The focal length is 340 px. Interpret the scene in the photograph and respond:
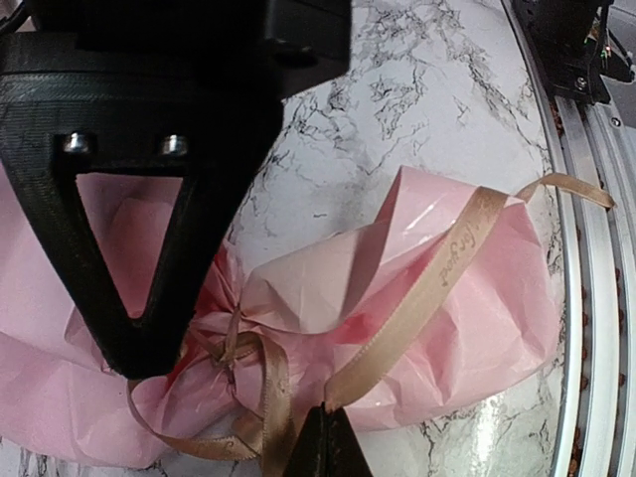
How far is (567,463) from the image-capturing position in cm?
11.7

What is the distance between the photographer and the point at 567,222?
173 mm

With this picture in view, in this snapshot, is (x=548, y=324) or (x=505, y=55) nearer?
(x=548, y=324)

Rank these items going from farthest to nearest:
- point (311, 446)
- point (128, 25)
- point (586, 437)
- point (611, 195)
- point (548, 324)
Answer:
point (611, 195), point (586, 437), point (548, 324), point (311, 446), point (128, 25)

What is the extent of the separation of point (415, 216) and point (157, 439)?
13.7 centimetres

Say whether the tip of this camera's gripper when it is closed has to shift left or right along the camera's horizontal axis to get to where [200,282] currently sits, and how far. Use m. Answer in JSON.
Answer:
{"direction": "left", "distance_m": 0.032}

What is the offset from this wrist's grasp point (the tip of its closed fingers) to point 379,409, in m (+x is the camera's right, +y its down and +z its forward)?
(0.018, 0.004, 0.013)

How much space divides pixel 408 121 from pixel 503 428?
0.20m

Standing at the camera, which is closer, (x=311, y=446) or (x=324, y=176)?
(x=311, y=446)

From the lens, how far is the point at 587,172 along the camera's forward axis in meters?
0.19

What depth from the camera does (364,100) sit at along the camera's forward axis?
0.24 meters

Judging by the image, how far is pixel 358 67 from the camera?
0.852ft

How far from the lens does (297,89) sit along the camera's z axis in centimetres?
6.1

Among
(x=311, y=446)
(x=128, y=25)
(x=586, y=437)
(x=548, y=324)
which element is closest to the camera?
(x=128, y=25)

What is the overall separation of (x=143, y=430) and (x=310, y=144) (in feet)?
0.65

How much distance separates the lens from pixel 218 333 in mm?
125

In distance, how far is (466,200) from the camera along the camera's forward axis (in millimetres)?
97

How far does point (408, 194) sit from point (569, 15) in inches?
11.79

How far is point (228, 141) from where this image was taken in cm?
6.7

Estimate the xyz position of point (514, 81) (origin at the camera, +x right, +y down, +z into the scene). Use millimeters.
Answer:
(161, -138, 229)

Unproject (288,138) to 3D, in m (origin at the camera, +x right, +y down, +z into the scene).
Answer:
(-0.026, -0.077, 0.233)

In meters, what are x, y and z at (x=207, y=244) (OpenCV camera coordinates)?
(-0.028, 0.000, 0.077)

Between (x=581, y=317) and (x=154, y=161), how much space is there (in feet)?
0.69

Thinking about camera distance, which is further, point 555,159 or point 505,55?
point 505,55

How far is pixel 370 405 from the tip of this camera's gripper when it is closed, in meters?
0.02

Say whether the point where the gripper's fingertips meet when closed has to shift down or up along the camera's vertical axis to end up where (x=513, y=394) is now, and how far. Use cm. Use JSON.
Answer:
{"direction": "down", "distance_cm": 2.2}

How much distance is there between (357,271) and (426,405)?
5.4 cm
